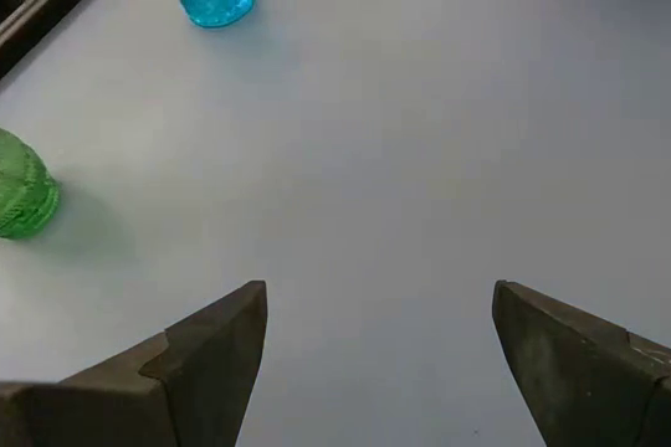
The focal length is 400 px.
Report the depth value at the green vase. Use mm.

Looks like 242 mm.

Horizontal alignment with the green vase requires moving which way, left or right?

Hmm, left.

